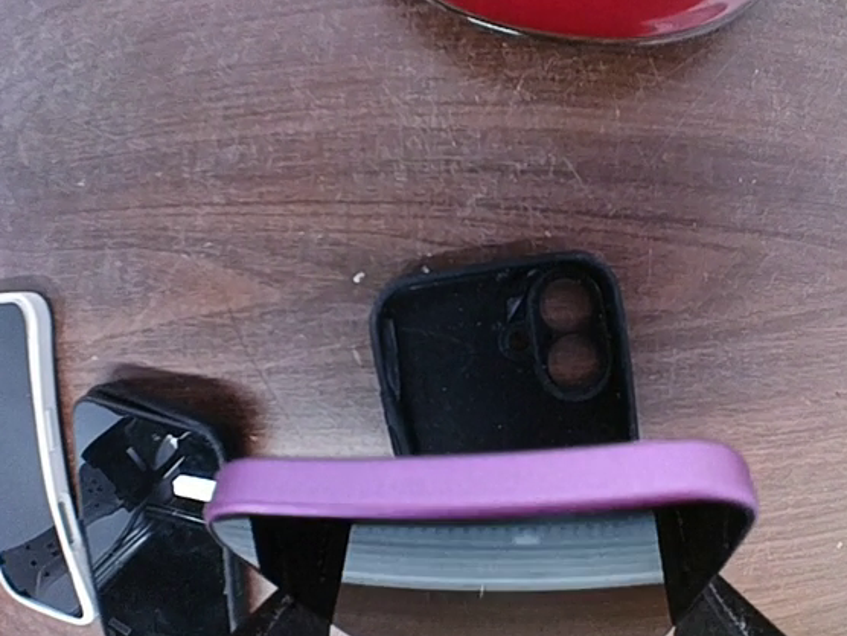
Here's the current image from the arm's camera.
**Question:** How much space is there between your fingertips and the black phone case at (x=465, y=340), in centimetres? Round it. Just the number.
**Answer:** 8

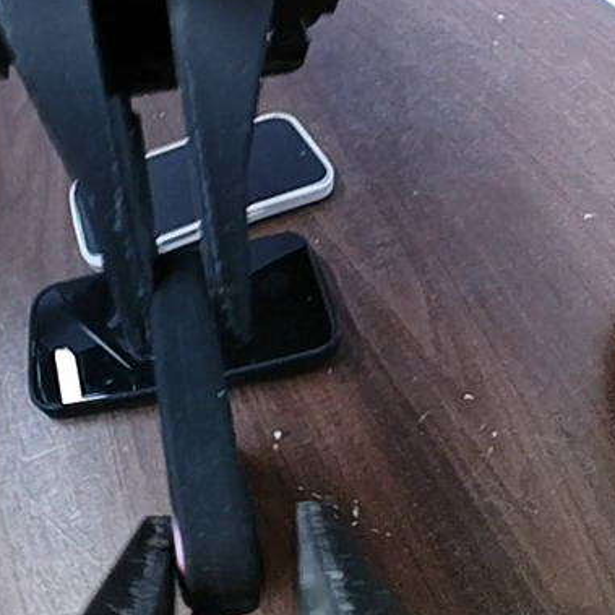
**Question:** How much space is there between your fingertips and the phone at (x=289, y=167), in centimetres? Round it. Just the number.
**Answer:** 25

